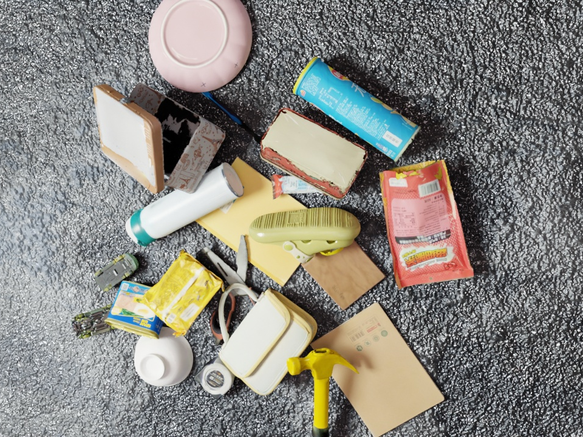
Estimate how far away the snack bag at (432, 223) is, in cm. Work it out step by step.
Opposite edges: (416, 163), (435, 281)
Real size across the line of sight: about 20.1 cm
Size in the image = sqrt((435 - 416)^2 + (281 - 163)^2) = 120 px
Focal length: about 560 px
Depth = focal length * real size / size in the image = 560 * 20.1 / 120 = 93.8 cm
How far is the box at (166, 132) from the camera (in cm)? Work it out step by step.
Opposite edges: (92, 89), (212, 160)
Real size across the line of sight: about 23.1 cm
Size in the image = sqrt((212 - 92)^2 + (160 - 89)^2) = 139 px
Depth = focal length * real size / size in the image = 560 * 23.1 / 139 = 93.1 cm
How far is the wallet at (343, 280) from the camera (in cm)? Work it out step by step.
Opposite edges: (316, 254), (355, 300)
Real size across the line of sight: about 10.7 cm
Size in the image = sqrt((355 - 316)^2 + (300 - 254)^2) = 60 px
Depth = focal length * real size / size in the image = 560 * 10.7 / 60 = 99.9 cm
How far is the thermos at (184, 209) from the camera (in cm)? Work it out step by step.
Opposite edges: (129, 236), (238, 175)
Real size across the line of sight: about 22.4 cm
Size in the image = sqrt((238 - 129)^2 + (236 - 175)^2) = 125 px
Depth = focal length * real size / size in the image = 560 * 22.4 / 125 = 100.4 cm
